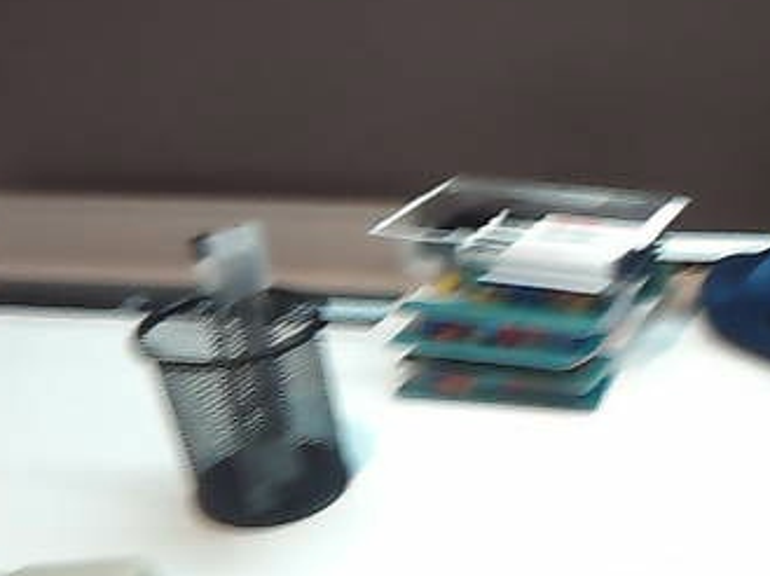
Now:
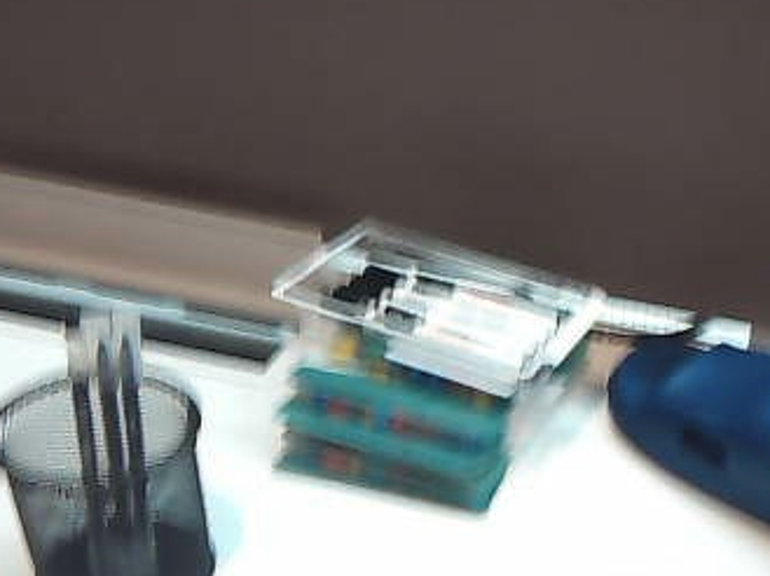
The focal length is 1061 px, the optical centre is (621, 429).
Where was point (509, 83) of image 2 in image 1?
[568, 29]
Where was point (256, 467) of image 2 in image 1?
[379, 396]
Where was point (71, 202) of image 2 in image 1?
[183, 215]
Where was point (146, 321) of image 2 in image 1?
hidden
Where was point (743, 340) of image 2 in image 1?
out of view
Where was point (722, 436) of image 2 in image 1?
out of view
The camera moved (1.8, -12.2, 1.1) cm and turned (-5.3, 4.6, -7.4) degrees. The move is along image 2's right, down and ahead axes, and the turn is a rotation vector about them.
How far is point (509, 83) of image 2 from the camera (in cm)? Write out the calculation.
In image 1: (568, 29)
Lens distortion: small
Without the rotation = (568, 29) rotated by (5.3, -4.6, 7.4) degrees = (539, -99)
Disparity in y = -99 − 83 = -182 px
Pixels from centre = -99 − 429 = -528 px
Depth = (focal length × move down − pixels from centre × move ahead) / disparity = (1061 × (-12.2) − (-528) × 1.1) / (-182) = (-12944.2 − (-580.8)) / (-182) = -12363.4 / (-182) = 67.9 cm
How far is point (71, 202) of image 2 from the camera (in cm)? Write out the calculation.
In image 1: (183, 215)
Lens distortion: small
Without the rotation = (183, 215) rotated by (5.3, -4.6, 7.4) degrees = (107, 36)
Disparity in y = 36 − 202 = -166 px
Pixels from centre = 36 − 429 = -393 px
Depth = (focal length × move down − pixels from centre × move ahead) / disparity = (1061 × (-12.2) − (-393) × 1.1) / (-166) = (-12944.2 − (-432.3)) / (-166) = -12511.9 / (-166) = 75.4 cm
